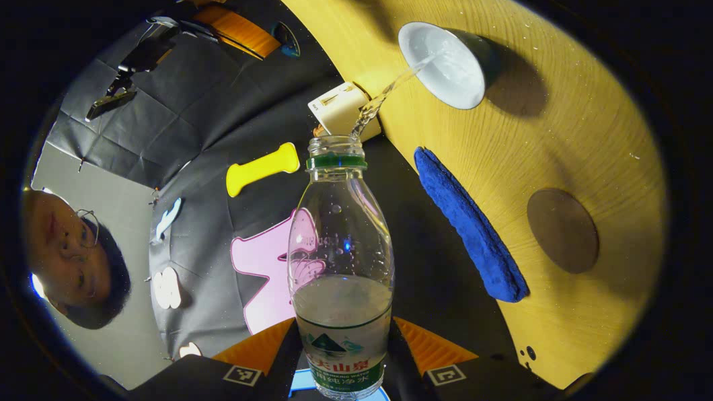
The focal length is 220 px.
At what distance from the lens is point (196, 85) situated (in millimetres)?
523

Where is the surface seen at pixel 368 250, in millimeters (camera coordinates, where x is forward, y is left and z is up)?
(97, -6, -26)

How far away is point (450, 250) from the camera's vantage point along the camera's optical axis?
46.1cm

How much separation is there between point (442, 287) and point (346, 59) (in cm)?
65.2

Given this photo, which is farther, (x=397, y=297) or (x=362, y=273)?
(x=397, y=297)

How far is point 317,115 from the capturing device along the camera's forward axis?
1.742 feet

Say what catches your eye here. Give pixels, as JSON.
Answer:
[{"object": "water bottle", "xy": [341, 258]}]

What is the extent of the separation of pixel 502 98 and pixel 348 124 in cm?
51.1

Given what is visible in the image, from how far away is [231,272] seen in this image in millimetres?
537

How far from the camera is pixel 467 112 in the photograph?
0.592 ft

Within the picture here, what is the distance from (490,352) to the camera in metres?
0.31

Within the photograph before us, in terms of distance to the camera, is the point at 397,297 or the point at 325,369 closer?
the point at 325,369

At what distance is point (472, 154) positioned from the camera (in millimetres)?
225

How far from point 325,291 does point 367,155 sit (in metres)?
0.59

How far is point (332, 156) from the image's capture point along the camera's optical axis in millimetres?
100

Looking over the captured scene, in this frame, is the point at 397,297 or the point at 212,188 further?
the point at 212,188

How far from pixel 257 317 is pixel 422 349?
536 mm

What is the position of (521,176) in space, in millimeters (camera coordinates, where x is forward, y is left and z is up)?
(147, -143, 28)
